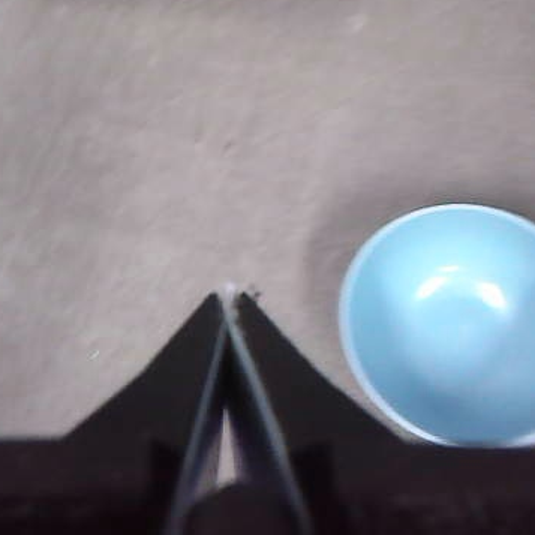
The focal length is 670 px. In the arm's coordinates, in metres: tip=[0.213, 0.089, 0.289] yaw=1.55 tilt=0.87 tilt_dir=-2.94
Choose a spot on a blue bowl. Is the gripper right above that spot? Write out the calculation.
Blue bowl: at (474, 319)
Going straight down, the gripper lands at: (352, 450)
Offset right in the picture ≈ 0.073 m
Offset up in the picture ≈ 0.064 m
Picture right, in the arm's axes = (cos(yaw), sin(yaw)) = (cos(1.55), sin(1.55)) = (0.021, 1.000)
Picture up, in the arm's axes = (-sin(yaw), cos(yaw)) = (-1.000, 0.021)
Move = offset right × picture right + offset up × picture up = 0.073 × (0.021, 1.000) + 0.064 × (-1.000, 0.021) = (-0.062, 0.074) m
Target = tip + move = (0.213, 0.089) + (-0.062, 0.074) = (0.151, 0.163) m
Distance to move = √((-0.062)² + 0.074²) = 0.097 m
Lined up (within 0.02 m)? 0.097 ≥ 0.02, so no
